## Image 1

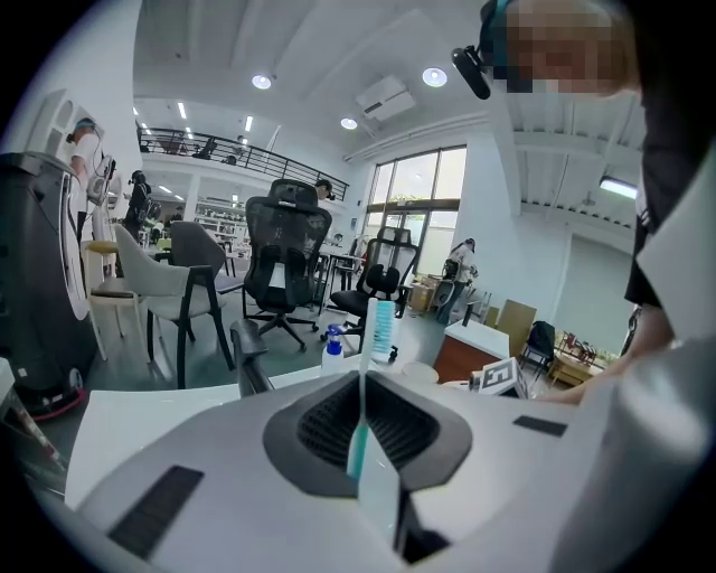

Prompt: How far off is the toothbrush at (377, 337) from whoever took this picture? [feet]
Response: 0.3

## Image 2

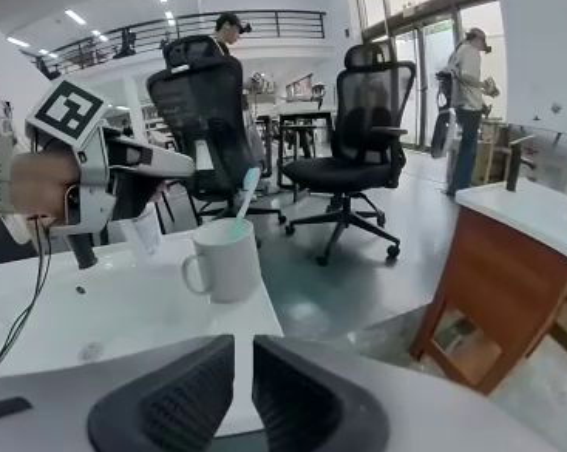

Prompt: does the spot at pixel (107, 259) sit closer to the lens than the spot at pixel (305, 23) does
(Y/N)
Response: Y

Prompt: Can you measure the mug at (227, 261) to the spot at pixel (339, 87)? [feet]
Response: 4.9

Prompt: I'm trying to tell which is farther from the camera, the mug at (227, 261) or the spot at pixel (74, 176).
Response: mug at (227, 261)

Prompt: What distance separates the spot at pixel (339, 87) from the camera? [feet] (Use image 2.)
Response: 4.5

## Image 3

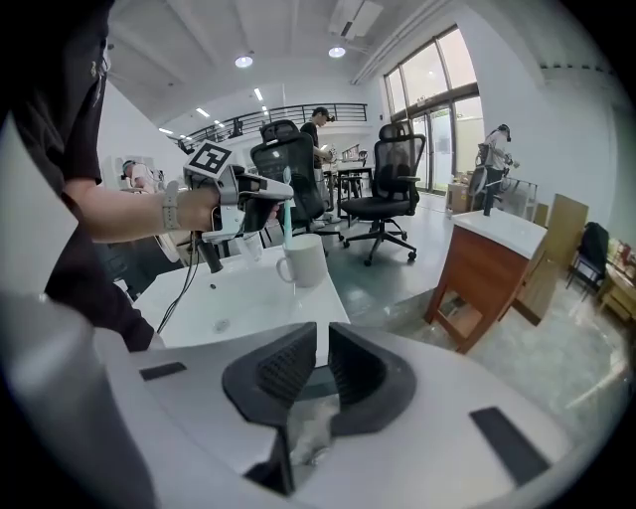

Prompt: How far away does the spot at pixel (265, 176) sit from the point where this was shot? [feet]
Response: 3.7

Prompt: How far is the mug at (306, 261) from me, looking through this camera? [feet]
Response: 0.9

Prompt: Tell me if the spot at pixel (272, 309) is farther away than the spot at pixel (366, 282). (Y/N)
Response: N

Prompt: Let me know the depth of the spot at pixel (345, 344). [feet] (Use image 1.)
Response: 4.8

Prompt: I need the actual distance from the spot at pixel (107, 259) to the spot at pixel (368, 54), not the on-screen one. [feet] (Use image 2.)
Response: 5.2

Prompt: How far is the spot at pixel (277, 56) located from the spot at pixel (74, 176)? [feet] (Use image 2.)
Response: 20.7

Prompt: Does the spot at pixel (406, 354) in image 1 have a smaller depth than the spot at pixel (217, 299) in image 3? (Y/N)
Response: N

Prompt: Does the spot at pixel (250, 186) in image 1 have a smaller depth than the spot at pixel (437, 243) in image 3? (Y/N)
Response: N

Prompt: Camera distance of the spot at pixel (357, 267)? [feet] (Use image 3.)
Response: 3.8

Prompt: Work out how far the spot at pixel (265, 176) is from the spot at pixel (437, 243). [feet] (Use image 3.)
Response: 5.7

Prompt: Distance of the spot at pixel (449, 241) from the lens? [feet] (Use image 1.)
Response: 11.9

